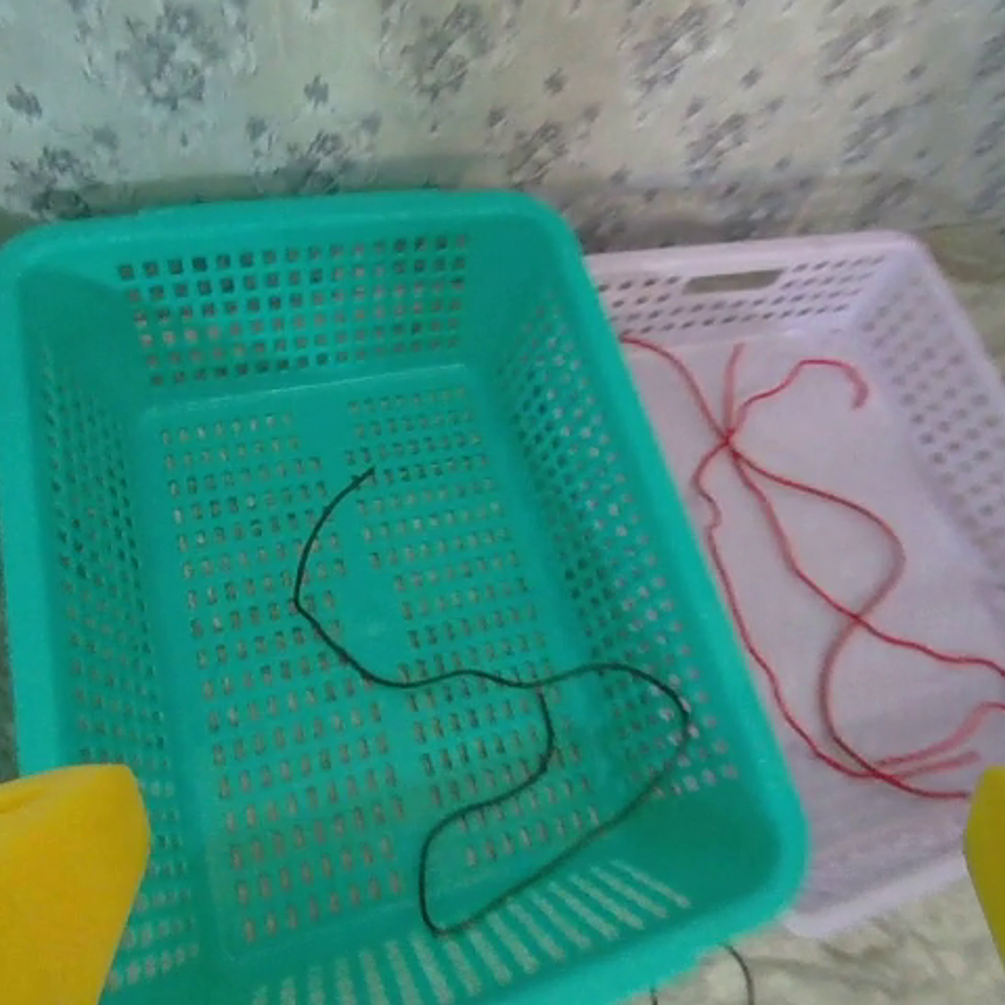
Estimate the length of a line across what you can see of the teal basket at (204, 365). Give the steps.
Actual size ≈ 26.2 cm
Opposite edges: (12, 635), (706, 578)
Apparent size = √((706 − 12)² + (635 − 578)²) = 696 px
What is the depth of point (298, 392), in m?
0.456
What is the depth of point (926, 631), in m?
0.487
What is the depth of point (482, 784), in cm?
39.2
